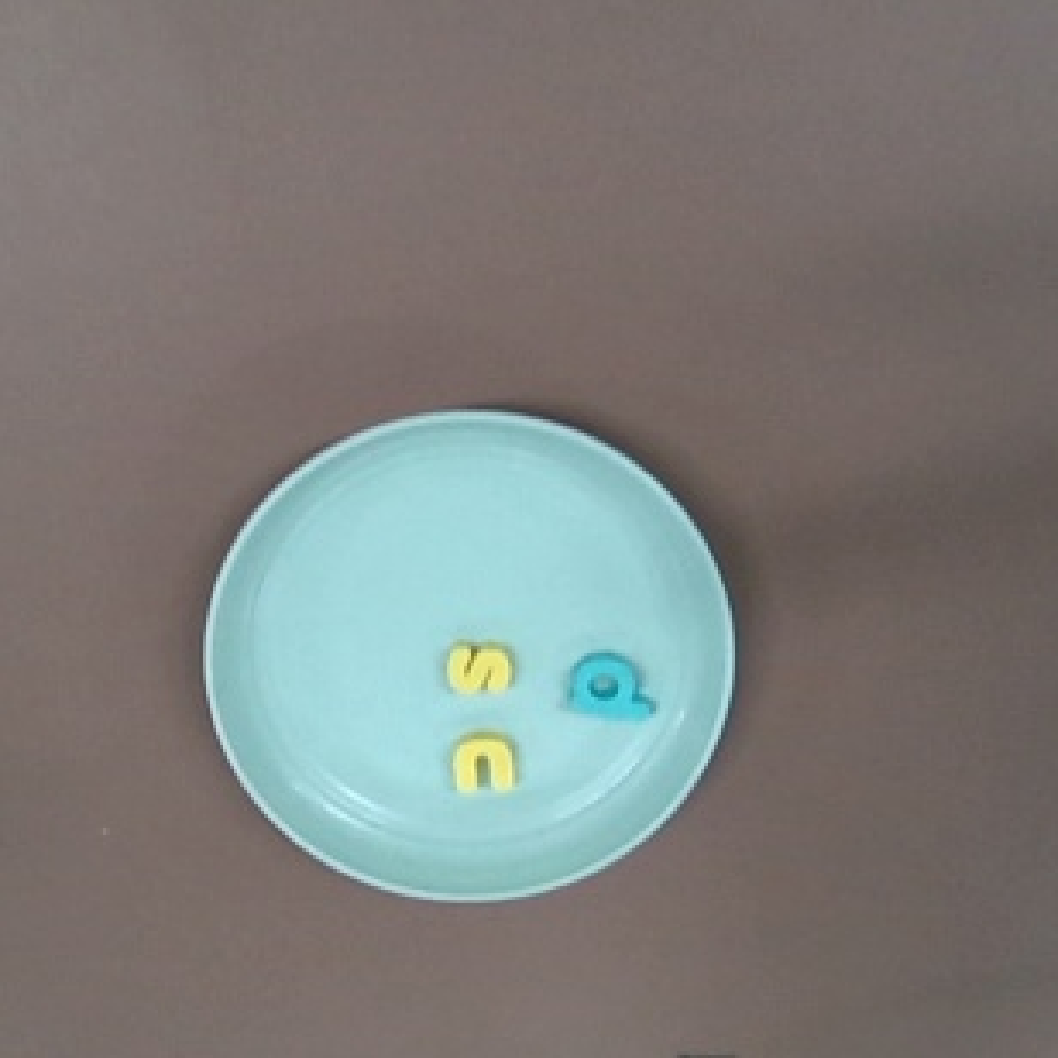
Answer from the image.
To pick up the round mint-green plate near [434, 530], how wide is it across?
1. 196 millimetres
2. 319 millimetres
1
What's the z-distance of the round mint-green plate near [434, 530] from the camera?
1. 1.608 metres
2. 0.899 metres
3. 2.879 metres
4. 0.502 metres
4
